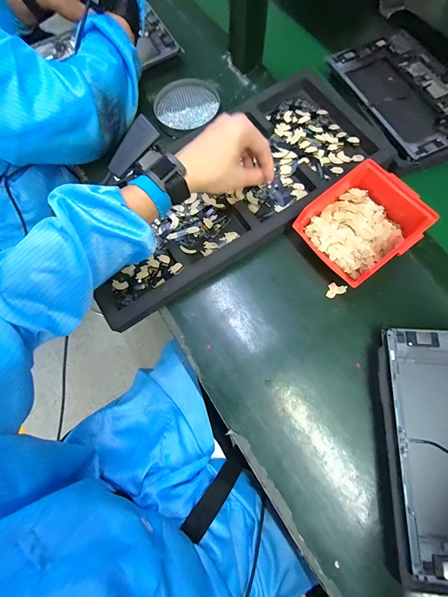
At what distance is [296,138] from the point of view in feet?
1.44

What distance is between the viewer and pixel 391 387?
330 mm

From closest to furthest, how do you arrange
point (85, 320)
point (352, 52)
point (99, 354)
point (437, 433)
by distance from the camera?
point (437, 433) → point (352, 52) → point (99, 354) → point (85, 320)

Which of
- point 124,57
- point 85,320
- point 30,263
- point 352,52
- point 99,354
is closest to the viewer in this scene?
point 30,263

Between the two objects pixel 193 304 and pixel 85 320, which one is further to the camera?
pixel 85 320

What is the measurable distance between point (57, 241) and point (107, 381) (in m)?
0.86

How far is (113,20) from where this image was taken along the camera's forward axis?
41.8 centimetres

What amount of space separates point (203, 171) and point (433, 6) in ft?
3.01

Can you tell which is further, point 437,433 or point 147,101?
point 147,101

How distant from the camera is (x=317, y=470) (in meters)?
0.33

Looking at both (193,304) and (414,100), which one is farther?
(414,100)

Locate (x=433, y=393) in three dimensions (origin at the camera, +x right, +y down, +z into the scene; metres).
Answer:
(0.249, 0.113, 0.328)

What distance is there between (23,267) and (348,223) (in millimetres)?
402

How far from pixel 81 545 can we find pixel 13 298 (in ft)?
0.75

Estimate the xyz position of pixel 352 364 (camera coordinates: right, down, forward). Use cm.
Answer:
(17.1, 8.8, 36.7)

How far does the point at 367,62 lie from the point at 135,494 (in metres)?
0.79

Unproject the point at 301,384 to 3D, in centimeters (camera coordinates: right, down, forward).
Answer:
(10.2, 11.3, 36.3)

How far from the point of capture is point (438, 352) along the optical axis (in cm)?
33.6

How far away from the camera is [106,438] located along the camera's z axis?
0.46 meters

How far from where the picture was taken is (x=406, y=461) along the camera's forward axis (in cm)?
30.8

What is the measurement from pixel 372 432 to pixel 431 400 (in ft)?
0.26

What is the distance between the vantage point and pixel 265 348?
14.78 inches

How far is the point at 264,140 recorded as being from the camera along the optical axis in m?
0.34
